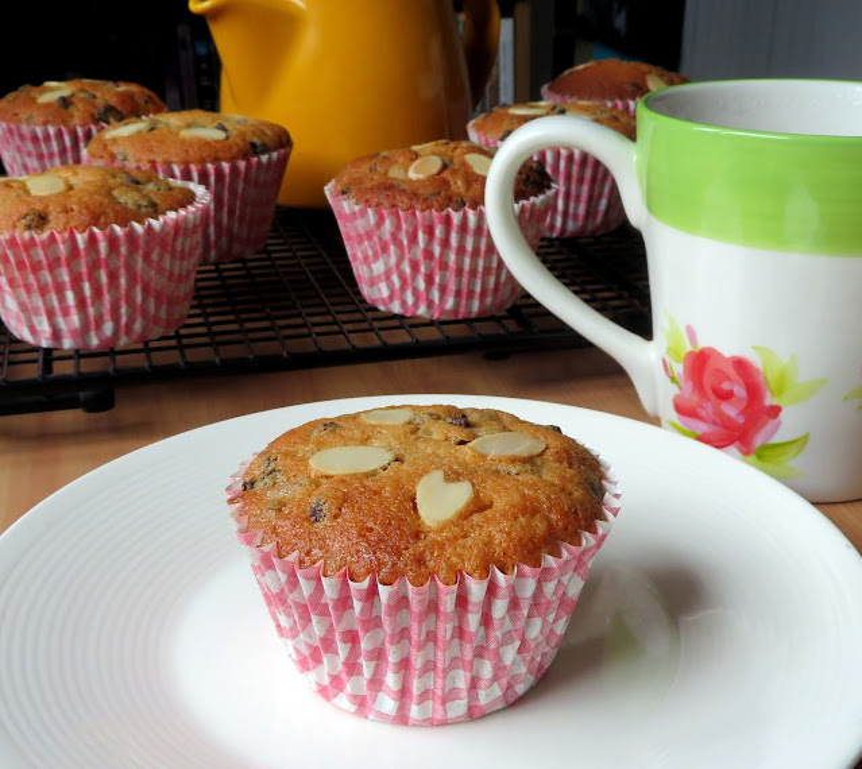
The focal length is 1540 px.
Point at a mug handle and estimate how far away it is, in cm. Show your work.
Position in the image: (533, 266)
Edge pixels: (530, 120), (652, 414)
Span in pixels = √((652 − 530)² + (414 − 120)²) = 318 px
Actual span ≈ 7.8 cm
Depth = focal length × actual span ÷ span in pixels = 1540 × 7.8 ÷ 318 = 37.8 cm
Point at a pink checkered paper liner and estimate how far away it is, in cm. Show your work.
Position in the image: (424, 629)
Edge pixels: (281, 634), (569, 618)
Span in pixels = √((569 − 281)² + (634 − 618)²) = 288 px
Actual span ≈ 5.4 cm
Depth = focal length × actual span ÷ span in pixels = 1540 × 5.4 ÷ 288 = 28.9 cm
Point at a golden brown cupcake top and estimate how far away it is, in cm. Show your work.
Position in the image: (420, 494)
Edge pixels: (231, 499), (603, 491)
Span in pixels = √((603 − 231)² + (499 − 491)²) = 372 px
Actual span ≈ 7.1 cm
Depth = focal length × actual span ÷ span in pixels = 1540 × 7.1 ÷ 372 = 29.4 cm
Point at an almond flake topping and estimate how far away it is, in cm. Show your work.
Position in the image: (350, 459)
Edge pixels: (309, 463), (394, 455)
Span in pixels = √((394 − 309)² + (463 − 455)²) = 85 px
Actual span ≈ 1.7 cm
Depth = focal length × actual span ÷ span in pixels = 1540 × 1.7 ÷ 85 = 30.8 cm
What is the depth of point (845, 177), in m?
0.316
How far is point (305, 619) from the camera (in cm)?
28.9
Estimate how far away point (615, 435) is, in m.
0.348
